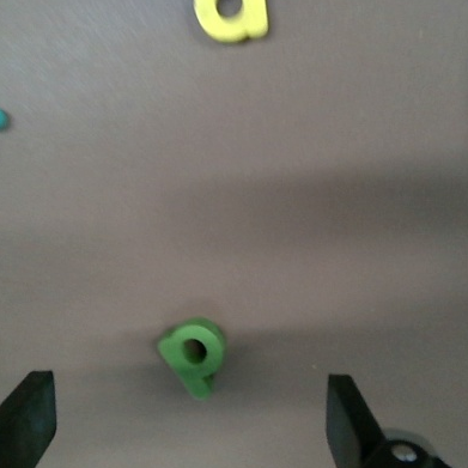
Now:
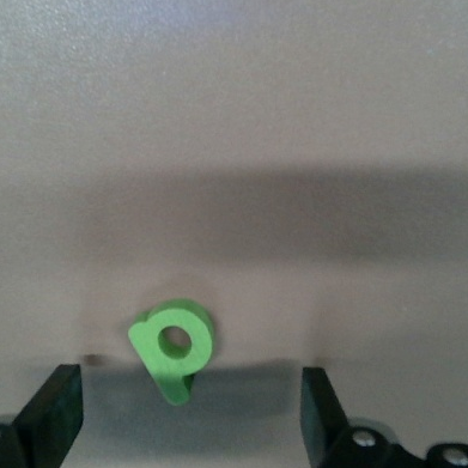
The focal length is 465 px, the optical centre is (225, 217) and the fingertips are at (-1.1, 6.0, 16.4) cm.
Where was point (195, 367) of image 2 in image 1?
[211, 370]
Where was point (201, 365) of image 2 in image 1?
[216, 367]
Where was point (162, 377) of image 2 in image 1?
[186, 379]
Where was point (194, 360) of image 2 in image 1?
[210, 364]
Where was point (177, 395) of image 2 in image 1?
[200, 393]
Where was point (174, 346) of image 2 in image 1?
[193, 353]
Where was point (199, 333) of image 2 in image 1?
[212, 343]
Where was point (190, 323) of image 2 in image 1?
[204, 336]
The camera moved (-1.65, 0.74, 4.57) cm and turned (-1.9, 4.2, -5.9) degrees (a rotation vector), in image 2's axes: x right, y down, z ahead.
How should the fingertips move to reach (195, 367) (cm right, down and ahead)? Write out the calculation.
In image 1: (211, 370)
Lens distortion: small
With the camera's turn undone = (211, 370) rotated by (1.9, -4.2, 5.9) degrees = (162, 350)
Shift in x = 162 - 195 = -33 px
Pixels from centre = 162 - 225 = -63 px
Depth = (focal length * move right - pixels from centre * move ahead) / shift = (465 * (-1.65) - (-63) * 4.57) / (-33) = (-767.25 - (-287.91)) / (-33) = -479.34 / (-33) = 14.5 cm
Right of the camera = (x - centre x) * depth / focal length = (195 - 225) * 14.5 / 465 = -0.9 cm
Down from the camera = (y - centre y) * depth / focal length = (367 - 217) * 14.5 / 465 = 4.7 cm
Offset = (right, down, depth) - fingertips = (-0.9, 4.7, 14.5) - (-1.1, 6.0, 16.4) = (0.2, -1.3, -1.9) cm
Between the fingers? maybe
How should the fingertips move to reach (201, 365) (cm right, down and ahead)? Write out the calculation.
In image 1: (216, 367)
Lens distortion: small
With the camera's turn undone = (216, 367) rotated by (1.9, -4.2, 5.9) degrees = (168, 347)
Shift in x = 168 - 201 = -33 px
Pixels from centre = 168 - 225 = -57 px
Depth = (focal length * move right - pixels from centre * move ahead) / shift = (465 * (-1.65) - (-57) * 4.57) / (-33) = (-767.25 - (-260.49)) / (-33) = -506.76 / (-33) = 15.4 cm
Right of the camera = (x - centre x) * depth / focal length = (201 - 225) * 15.4 / 465 = -0.8 cm
Down from the camera = (y - centre y) * depth / focal length = (365 - 217) * 15.4 / 465 = 4.9 cm
Offset = (right, down, depth) - fingertips = (-0.8, 4.9, 15.4) - (-1.1, 6.0, 16.4) = (0.3, -1.1, -1.0) cm
Between the fingers? maybe
